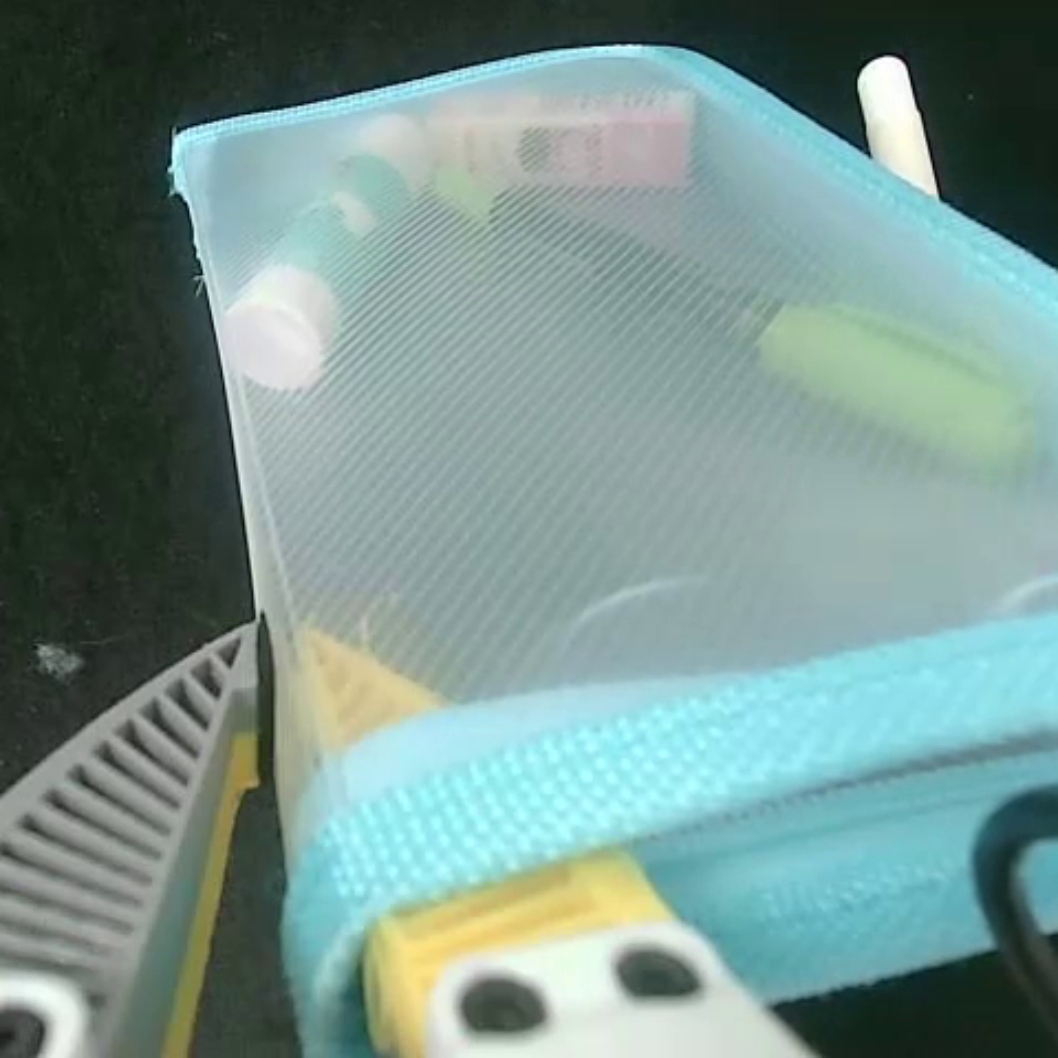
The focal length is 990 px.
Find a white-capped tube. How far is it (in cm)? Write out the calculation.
Position in the image: (895, 133)
Edge pixels: (866, 136), (922, 123)
Span in pixels = √((922 − 866)² + (136 − 123)²) = 57 px
Actual span ≈ 1.7 cm
Distance = focal length × actual span ÷ span in pixels = 990 × 1.7 ÷ 57 = 29.5 cm
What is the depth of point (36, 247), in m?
0.336
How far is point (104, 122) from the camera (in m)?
0.341
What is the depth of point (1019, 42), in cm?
31.8
